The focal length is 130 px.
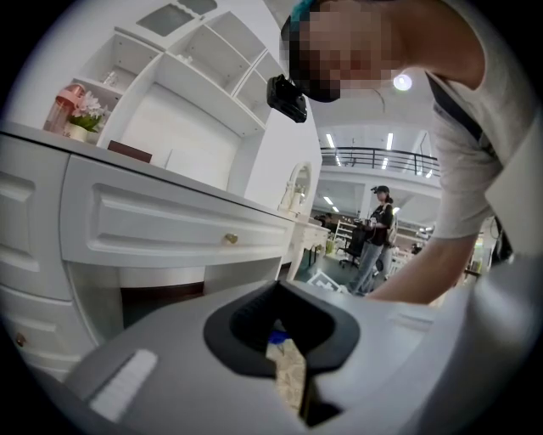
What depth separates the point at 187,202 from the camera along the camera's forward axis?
19.2cm

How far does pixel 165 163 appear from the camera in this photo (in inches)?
20.75

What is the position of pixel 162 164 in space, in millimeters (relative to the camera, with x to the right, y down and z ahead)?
(-593, -292, 513)

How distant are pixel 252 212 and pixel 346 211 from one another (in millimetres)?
5327

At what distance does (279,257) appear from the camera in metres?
0.534

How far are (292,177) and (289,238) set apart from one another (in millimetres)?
1160

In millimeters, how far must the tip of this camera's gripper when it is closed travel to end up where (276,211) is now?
300

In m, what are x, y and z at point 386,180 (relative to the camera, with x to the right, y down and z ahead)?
(3.284, -1.159, 2.985)

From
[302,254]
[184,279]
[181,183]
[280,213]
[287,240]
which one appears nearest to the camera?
[181,183]

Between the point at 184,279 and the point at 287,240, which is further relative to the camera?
the point at 184,279

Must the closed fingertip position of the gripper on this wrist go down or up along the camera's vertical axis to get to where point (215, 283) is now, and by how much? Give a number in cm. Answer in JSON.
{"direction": "down", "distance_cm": 38.8}

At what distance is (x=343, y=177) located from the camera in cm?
372.7

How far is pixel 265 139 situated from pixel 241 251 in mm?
741

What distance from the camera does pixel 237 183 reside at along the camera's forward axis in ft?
2.613

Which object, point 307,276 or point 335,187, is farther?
point 335,187

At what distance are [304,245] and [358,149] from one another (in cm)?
460.7

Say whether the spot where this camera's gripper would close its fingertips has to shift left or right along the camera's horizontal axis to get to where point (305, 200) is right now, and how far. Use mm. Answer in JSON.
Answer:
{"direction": "right", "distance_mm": 450}

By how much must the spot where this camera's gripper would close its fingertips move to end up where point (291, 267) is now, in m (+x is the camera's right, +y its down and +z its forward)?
(0.141, 0.382, 1.016)

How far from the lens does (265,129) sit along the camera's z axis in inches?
28.53

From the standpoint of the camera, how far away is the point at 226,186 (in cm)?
85.6

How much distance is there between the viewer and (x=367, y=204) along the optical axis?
308.8 cm

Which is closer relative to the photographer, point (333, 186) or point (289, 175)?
point (289, 175)

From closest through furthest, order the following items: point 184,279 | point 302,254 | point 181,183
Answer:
point 181,183
point 184,279
point 302,254

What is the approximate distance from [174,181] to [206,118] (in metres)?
0.788

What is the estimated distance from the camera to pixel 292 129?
129.4 cm

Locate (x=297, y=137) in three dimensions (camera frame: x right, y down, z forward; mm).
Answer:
(275, -1024, 1413)

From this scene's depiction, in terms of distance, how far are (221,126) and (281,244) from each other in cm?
86.0
